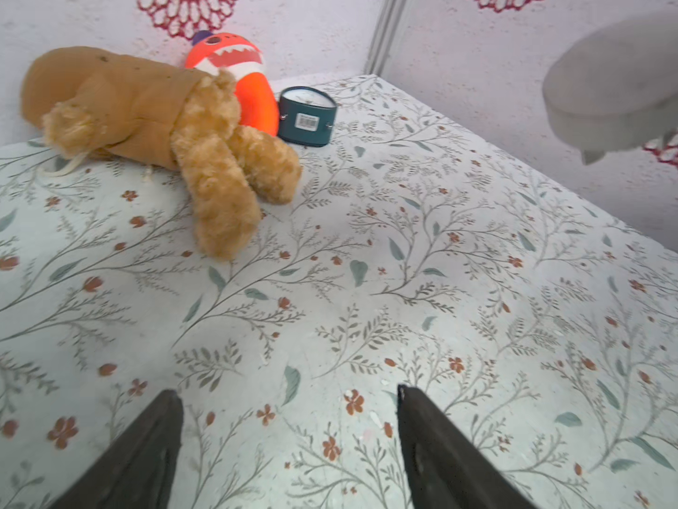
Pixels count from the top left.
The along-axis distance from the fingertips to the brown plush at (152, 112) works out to 9.0 inches.
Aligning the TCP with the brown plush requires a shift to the left.
